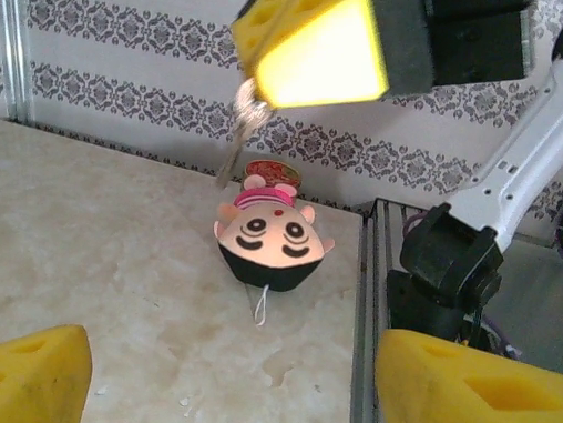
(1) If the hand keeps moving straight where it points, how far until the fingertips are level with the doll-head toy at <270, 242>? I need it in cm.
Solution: 33.7 cm
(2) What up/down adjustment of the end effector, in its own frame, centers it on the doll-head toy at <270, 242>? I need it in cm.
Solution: Down 19.0 cm
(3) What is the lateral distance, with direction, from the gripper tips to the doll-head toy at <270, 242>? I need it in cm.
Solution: Right 4.2 cm
